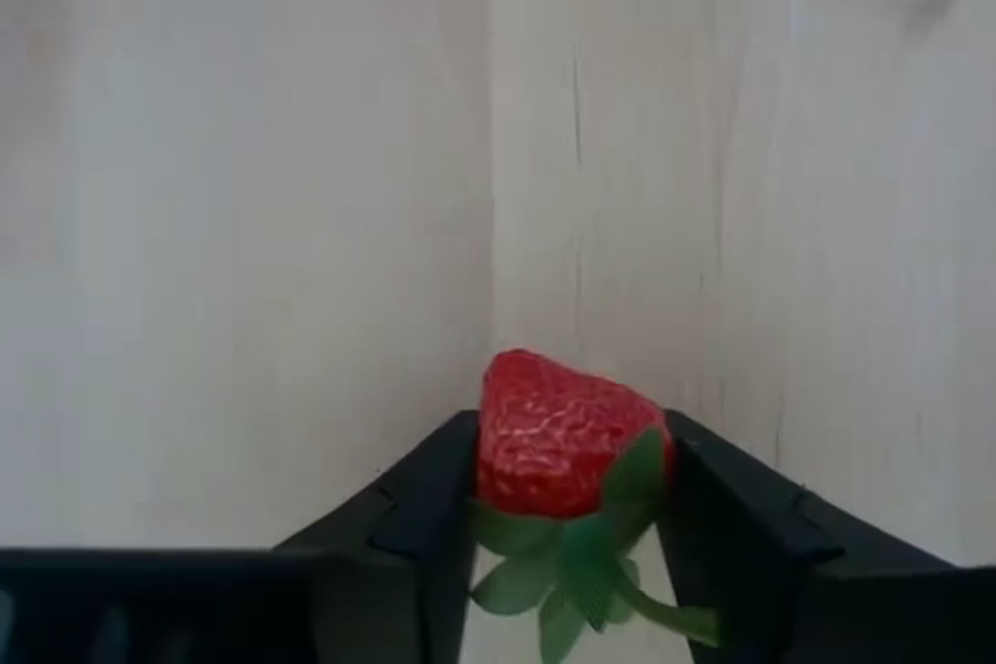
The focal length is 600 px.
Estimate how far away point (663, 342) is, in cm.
12.7
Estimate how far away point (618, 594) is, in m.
0.09
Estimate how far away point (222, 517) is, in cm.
13.0
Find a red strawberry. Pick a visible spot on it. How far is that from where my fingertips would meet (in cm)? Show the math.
Where the fingertips would meet: pixel (559, 443), depth ≈ 11.0 cm
Red strawberry: pixel (565, 417), depth ≈ 9.3 cm
Ahead = object depth - fingertip depth = 9.3 - 11.0 = -1.7 cm
Right of the fingertips ≈ 0.0 cm
Down from the fingertips ≈ -0.7 cm
Straight-line distance = √(ahead² + right² + down²) = √((-1.7)² + 0.0² + (-0.7)²) = 1.8 cm
